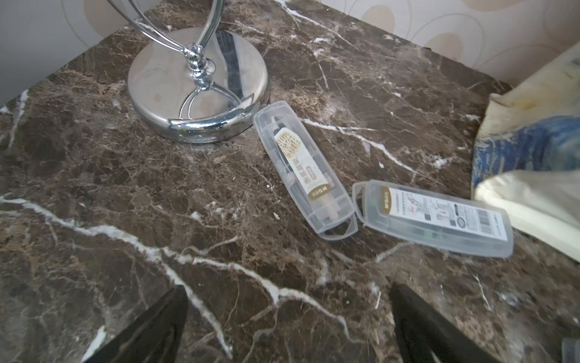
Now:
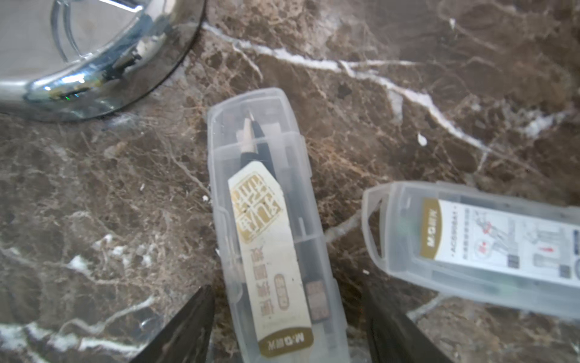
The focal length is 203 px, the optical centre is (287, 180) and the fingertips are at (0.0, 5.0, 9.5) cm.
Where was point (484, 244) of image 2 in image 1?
[412, 208]
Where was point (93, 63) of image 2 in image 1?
[208, 120]
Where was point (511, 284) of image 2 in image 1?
[428, 228]
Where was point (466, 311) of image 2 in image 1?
[413, 254]
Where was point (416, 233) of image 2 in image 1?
[379, 203]
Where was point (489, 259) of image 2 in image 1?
[416, 215]
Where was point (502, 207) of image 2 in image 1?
[419, 192]
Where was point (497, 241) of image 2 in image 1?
[418, 207]
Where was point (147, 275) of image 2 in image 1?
[234, 224]
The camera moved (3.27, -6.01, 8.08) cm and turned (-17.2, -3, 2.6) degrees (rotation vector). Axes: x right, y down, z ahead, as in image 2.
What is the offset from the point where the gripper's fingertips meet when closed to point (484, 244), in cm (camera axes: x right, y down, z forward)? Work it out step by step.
Match in image 1: (412, 208)
Lens distortion: small
Corrected for the turn = (412, 208) rotated by (17.2, 3, -2.6) degrees = (428, 140)
Disparity in y = 140 − 244 = -104 px
Pixels from centre = 140 − 180 = -40 px
Depth = (focal length × move down − pixels from centre × move ahead) ÷ disparity = (203 × (-6.01) − (-40) × 8.08) ÷ (-104) = (-1220.03 − (-323.2)) ÷ (-104) = -896.83 ÷ (-104) = 8.6 cm
Right of the camera ≈ 8.4 cm
Down from the camera ≈ 2.5 cm
Offset = (right, down, depth) − fingertips = (8.4, 2.5, 8.6) − (0.0, 5.0, 9.5) = (8.4, -2.5, -0.9) cm
Would closing now pinch that exact spot? no
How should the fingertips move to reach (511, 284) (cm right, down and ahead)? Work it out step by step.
Match in image 1: (428, 228)
Lens distortion: small
Corrected for the turn = (428, 228) rotated by (17.2, 3, -2.6) degrees = (442, 160)
Disparity in y = 160 − 284 = -124 px
Pixels from centre = 160 − 180 = -20 px
Depth = (focal length × move down − pixels from centre × move ahead) ÷ disparity = (203 × (-6.01) − (-20) × 8.08) ÷ (-124) = (-1220.03 − (-161.6)) ÷ (-124) = -1058.43 ÷ (-124) = 8.5 cm
Right of the camera ≈ 9.4 cm
Down from the camera ≈ 4.1 cm
Offset = (right, down, depth) − fingertips = (9.4, 4.1, 8.5) − (0.0, 5.0, 9.5) = (9.4, -0.9, -1.0) cm
Would closing now pinch that exact spot? no
